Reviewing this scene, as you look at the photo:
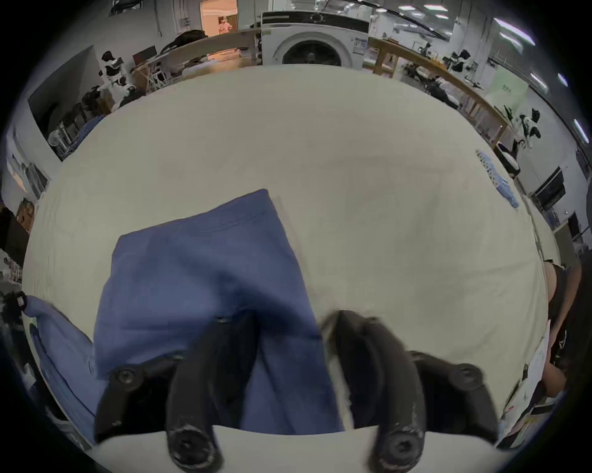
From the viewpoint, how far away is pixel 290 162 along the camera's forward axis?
0.497 feet

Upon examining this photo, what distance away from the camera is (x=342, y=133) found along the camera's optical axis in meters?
0.17

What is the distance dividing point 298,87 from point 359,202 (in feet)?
0.73

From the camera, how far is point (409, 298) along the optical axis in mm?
112

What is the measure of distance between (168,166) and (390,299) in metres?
0.25

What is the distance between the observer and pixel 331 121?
0.593 feet

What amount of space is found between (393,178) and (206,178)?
0.18m

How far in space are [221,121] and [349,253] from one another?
0.698 feet

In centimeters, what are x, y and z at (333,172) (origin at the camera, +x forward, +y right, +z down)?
(14.8, 3.4, -5.8)

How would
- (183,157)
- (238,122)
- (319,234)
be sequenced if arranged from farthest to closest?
(238,122), (183,157), (319,234)

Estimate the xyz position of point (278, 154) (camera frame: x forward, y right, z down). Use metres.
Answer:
(0.156, -0.017, -0.079)

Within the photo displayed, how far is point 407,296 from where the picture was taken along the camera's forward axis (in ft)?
0.37

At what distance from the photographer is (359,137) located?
0.17m

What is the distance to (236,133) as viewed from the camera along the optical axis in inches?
6.63

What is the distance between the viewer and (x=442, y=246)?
12.2 centimetres

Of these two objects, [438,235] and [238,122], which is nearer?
[438,235]

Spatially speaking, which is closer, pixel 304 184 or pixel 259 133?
pixel 304 184

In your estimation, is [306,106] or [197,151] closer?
[197,151]

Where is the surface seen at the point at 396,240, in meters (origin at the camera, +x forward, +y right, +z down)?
(0.123, 0.079, 0.003)

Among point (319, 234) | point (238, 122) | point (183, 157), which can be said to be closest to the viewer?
point (319, 234)

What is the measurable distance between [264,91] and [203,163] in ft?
0.53

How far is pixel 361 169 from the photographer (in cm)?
15.3

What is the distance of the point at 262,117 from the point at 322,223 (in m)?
0.16
